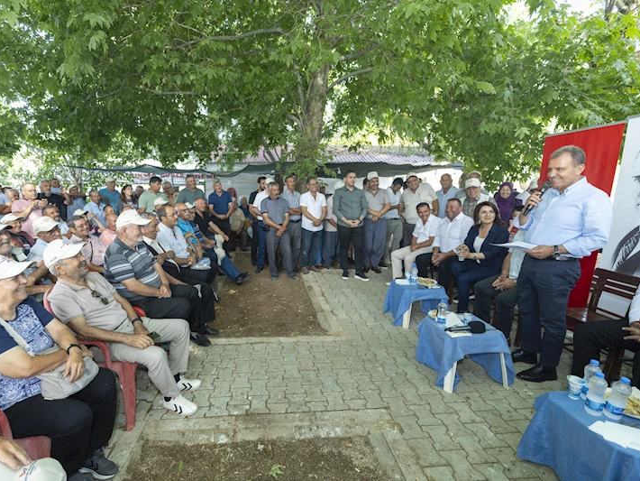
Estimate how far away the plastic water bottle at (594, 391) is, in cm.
225.2
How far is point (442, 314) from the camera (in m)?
3.850
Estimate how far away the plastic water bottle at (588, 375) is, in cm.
260.2
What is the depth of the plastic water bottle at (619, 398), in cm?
216.2
